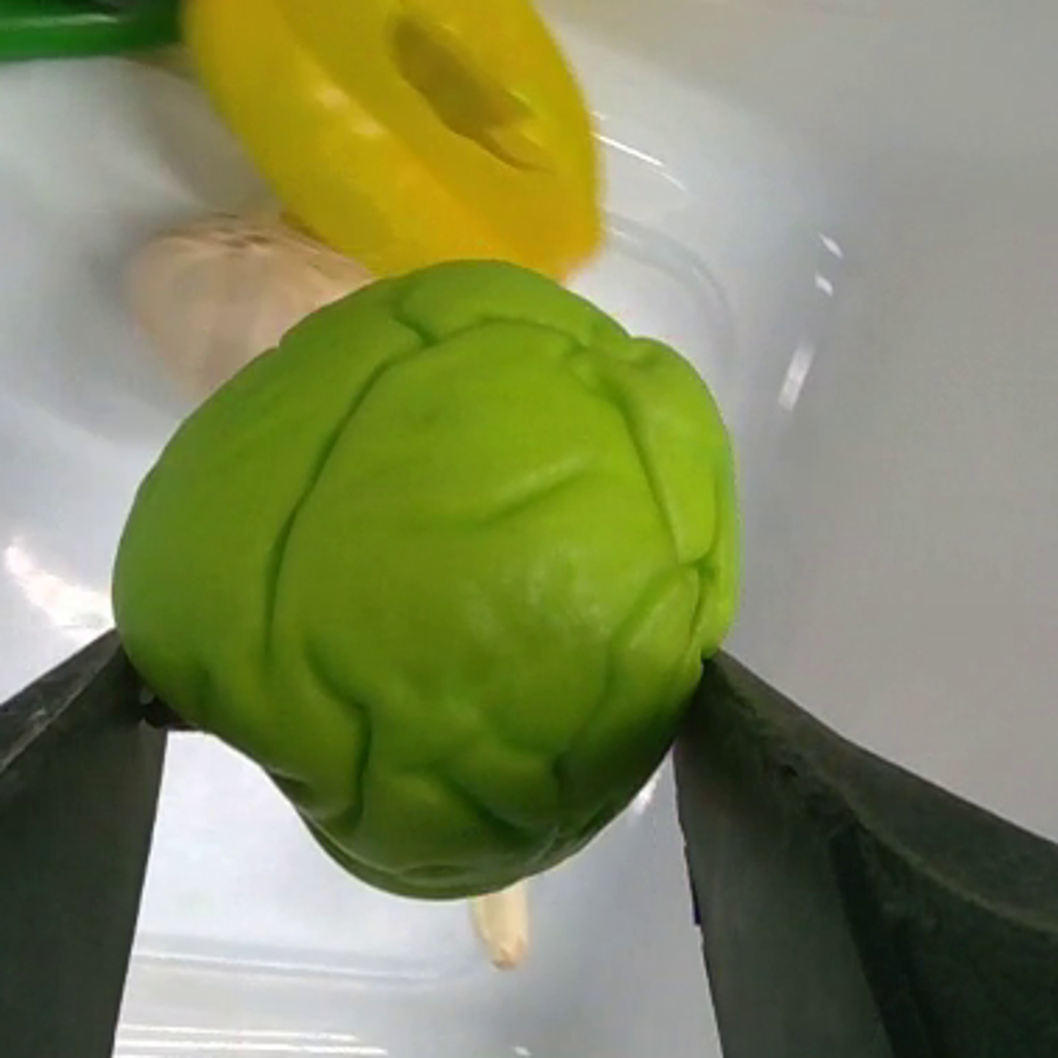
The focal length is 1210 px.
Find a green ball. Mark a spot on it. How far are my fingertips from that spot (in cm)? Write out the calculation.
Where the fingertips would meet: pixel (417, 656), depth: about 14.9 cm
Green ball: pixel (434, 559), depth: about 11.0 cm
Forward = object depth - fingertip depth = 11.0 - 14.9 = -3.9 cm
Right of the fingertips: about 0.2 cm
Down from the fingertips: about -1.4 cm
Straight-line distance = sqrt(forward^2 + right^2 + down^2) = sqrt((-3.9)^2 + 0.2^2 + (-1.4)^2) = 4.1 cm
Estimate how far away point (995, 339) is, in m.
0.264
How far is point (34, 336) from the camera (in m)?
0.244
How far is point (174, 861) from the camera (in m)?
0.282
